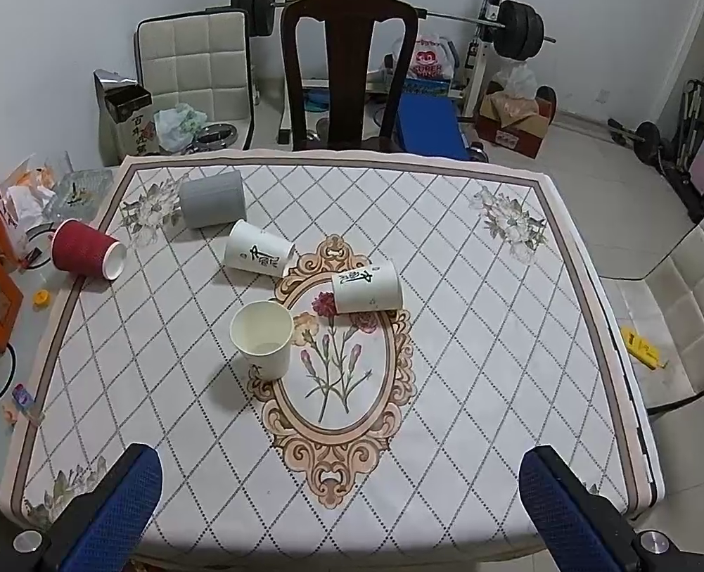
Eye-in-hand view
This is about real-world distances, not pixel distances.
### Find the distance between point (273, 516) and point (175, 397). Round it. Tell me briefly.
About 20cm apart.

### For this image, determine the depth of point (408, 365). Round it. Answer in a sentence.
The camera is 57cm from point (408, 365).

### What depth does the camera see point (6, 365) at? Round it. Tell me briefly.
About 51cm.

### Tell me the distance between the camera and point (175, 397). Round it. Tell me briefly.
Estimated at 51cm.

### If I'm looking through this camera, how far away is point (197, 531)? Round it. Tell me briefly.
41cm or so.

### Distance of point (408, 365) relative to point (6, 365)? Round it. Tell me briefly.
Roughly 62cm in a straight line.

